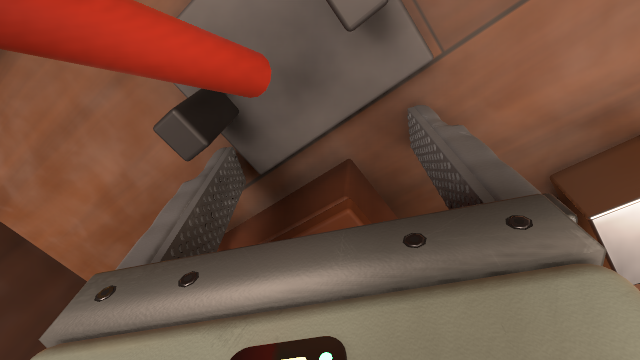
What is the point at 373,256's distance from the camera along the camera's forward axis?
67 mm

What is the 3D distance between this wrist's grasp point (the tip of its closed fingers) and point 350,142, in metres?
0.018

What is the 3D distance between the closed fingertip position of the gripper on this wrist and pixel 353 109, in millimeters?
32

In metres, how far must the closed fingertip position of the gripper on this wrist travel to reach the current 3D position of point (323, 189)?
0.024

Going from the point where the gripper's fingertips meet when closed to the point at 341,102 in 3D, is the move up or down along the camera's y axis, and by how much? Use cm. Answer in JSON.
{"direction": "up", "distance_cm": 1.9}

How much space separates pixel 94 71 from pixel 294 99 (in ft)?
0.394

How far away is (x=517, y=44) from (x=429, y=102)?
46 mm

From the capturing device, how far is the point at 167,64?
7.7cm

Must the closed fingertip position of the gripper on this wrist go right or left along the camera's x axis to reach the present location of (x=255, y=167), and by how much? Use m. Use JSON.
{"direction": "left", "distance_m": 0.038}

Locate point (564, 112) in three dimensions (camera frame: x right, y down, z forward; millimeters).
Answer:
(124, -34, 166)

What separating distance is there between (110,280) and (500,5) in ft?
0.587

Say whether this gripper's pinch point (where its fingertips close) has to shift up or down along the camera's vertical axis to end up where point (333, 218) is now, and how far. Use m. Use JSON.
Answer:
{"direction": "down", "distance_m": 0.036}

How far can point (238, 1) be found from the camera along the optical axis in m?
0.142

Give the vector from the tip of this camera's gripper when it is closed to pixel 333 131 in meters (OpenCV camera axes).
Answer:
(0.007, -0.009, 0.003)

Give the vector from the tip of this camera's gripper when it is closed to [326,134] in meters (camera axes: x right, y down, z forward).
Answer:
(0.003, -0.008, 0.004)

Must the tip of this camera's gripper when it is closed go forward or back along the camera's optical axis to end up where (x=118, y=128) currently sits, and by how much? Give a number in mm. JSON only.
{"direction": "forward", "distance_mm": 20}

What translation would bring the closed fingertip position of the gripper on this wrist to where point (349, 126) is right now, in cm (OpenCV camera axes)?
(1.5, -1.2, 0.0)

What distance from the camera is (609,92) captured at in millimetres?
159

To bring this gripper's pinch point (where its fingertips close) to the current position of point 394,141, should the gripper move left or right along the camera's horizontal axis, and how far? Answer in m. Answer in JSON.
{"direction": "right", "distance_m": 0.041}

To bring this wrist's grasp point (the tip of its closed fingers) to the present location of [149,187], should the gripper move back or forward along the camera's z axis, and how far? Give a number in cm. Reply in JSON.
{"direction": "forward", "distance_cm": 4.2}
